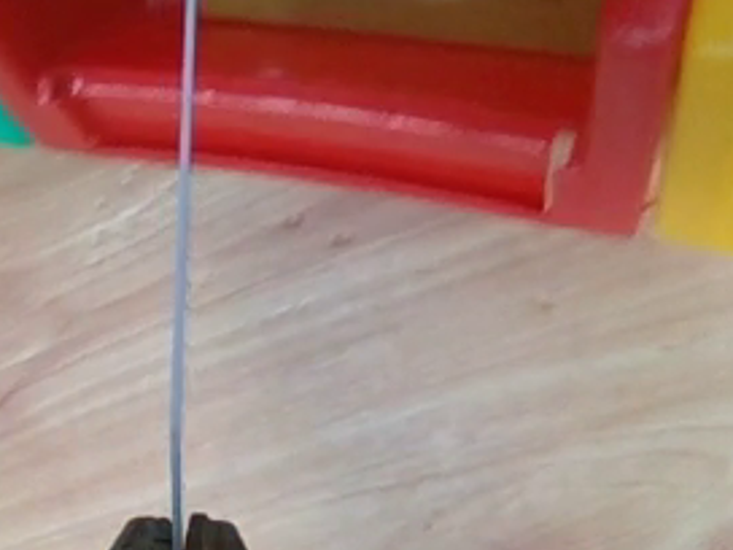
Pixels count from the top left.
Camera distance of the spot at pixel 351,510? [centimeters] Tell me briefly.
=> The estimated depth of the spot at pixel 351,510 from the camera is 28.4cm.
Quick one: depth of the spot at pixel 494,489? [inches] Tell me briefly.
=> In this image, the depth of the spot at pixel 494,489 is roughly 10.7in.
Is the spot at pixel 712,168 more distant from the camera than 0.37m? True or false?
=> False
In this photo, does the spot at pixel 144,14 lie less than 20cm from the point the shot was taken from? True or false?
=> False
